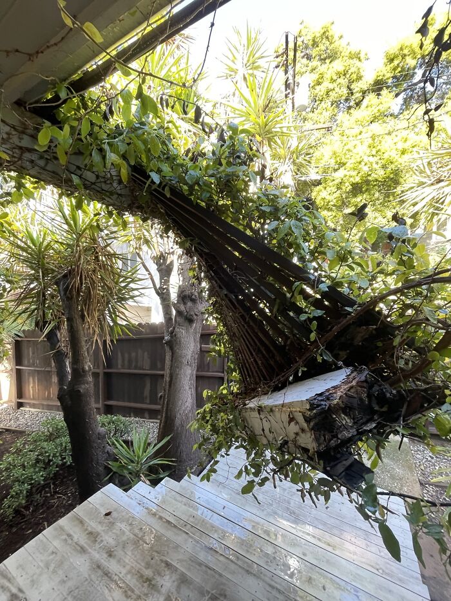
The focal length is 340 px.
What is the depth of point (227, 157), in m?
1.402
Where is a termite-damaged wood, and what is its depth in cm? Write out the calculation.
Pixel: (325, 419)
Edges: (249, 428), (405, 408)
Apparent size = sqrt((405 - 249)^2 + (428 - 408)^2) = 157 px
True size: about 48.1 cm
Distance = focal length * true size / apparent size = 340 * 48.1 / 157 = 104.2 cm
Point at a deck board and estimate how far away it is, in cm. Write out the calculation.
Pixel: (312, 550)
Edges: (167, 484), (421, 592)
Apparent size = sqrt((421 - 167)^2 + (592 - 484)^2) = 276 px
True size: about 129.7 cm
Distance = focal length * true size / apparent size = 340 * 129.7 / 276 = 159.8 cm
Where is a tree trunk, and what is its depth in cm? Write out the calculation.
Pixel: (80, 401)
Edges: (65, 276), (92, 494)
Apparent size = sqrt((92 - 65)^2 + (494 - 276)^2) = 220 px
True size: about 192.0 cm
Distance = focal length * true size / apparent size = 340 * 192.0 / 220 = 296.7 cm
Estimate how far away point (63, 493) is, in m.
3.620
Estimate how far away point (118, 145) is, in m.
1.268
